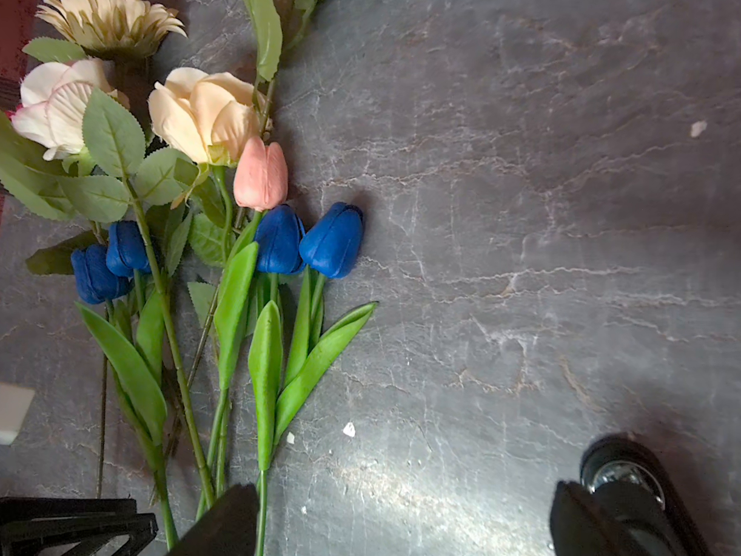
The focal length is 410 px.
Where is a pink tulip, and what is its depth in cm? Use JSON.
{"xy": [259, 173], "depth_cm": 26.6}
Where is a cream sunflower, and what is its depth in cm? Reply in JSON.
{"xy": [107, 15], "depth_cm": 31.5}
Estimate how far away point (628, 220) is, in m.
0.20
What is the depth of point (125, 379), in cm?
30.4
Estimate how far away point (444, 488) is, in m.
0.23
